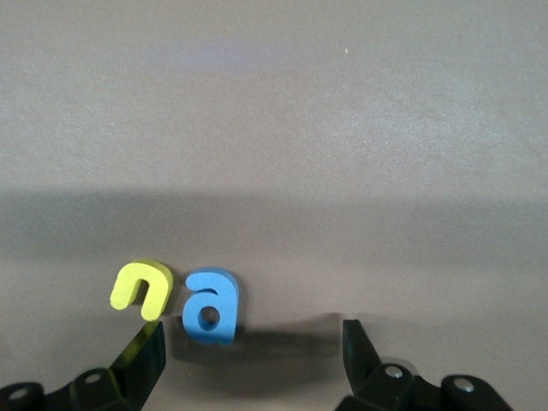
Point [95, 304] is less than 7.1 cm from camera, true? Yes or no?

No

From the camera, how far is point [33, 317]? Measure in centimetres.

Around 15.5 cm

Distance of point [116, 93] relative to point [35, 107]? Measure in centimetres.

Around 3.7 cm

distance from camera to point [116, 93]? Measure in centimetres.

Around 14.6 cm

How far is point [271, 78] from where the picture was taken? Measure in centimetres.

Around 14.6 cm

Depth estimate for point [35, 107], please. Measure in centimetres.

Around 14.6 cm

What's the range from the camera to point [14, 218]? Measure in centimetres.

Around 15.0 cm

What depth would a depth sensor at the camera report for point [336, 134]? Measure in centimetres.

Around 14.8 cm

